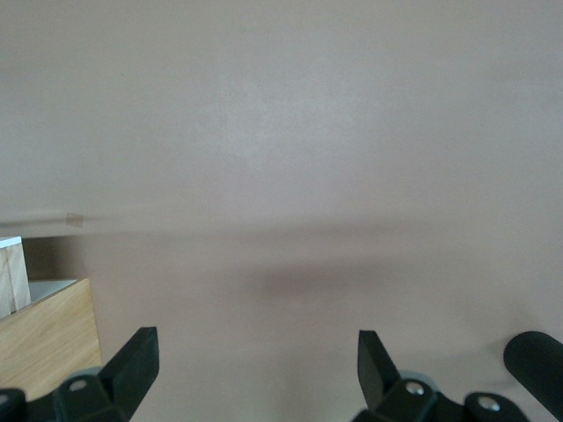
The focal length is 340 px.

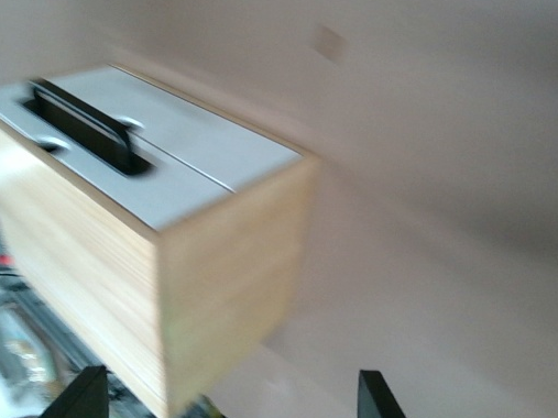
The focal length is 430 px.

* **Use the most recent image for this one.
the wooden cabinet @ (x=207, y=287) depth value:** 37.0 centimeters
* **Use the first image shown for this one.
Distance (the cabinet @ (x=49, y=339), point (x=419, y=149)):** 63.4 centimeters
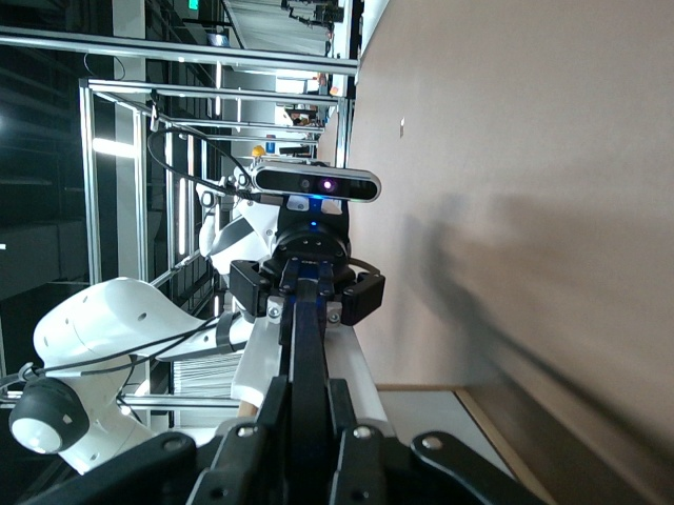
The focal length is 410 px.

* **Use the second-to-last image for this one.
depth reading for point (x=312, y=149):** 43.2 centimeters
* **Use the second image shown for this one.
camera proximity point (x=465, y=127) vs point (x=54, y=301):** point (x=465, y=127)
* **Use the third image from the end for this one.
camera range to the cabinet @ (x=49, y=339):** 49.2 centimeters
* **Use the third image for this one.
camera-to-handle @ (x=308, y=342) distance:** 18.1 centimeters
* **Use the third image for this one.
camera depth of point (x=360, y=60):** 121.6 centimeters
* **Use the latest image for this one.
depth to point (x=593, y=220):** 22.7 centimeters
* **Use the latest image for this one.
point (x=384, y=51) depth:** 85.4 centimeters
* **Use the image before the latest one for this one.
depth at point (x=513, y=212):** 33.4 centimeters
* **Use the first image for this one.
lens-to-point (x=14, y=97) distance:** 56.5 centimeters
